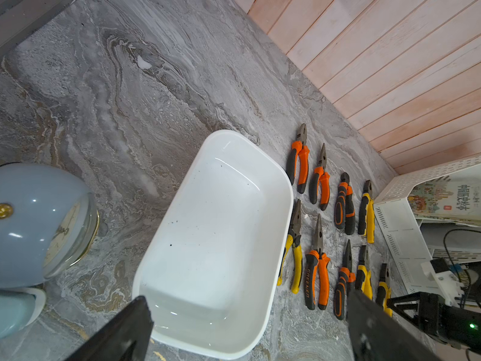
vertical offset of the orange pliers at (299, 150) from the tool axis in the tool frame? down: 4.6 cm
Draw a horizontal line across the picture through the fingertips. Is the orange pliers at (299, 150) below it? no
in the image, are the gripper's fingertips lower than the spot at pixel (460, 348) no
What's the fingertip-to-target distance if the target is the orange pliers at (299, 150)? 37.5 cm
